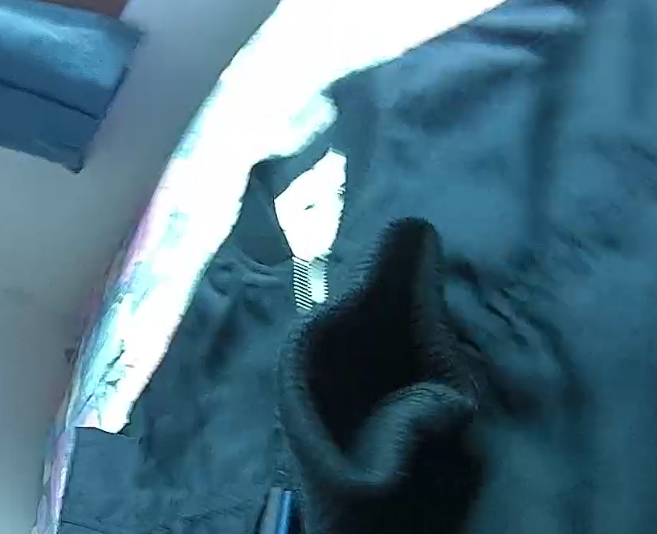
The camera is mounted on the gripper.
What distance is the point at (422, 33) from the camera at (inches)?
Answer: 9.9
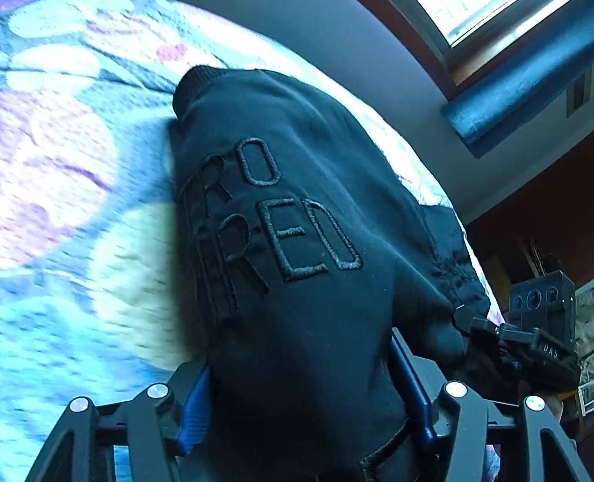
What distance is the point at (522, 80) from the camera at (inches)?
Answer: 27.9
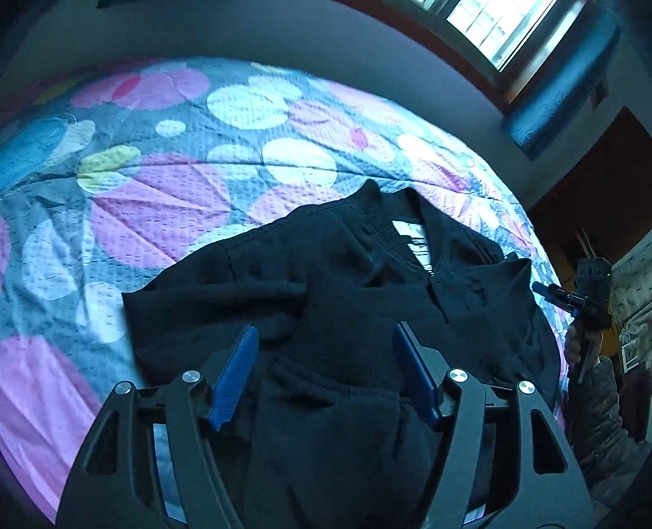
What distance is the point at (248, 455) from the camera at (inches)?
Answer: 4.0
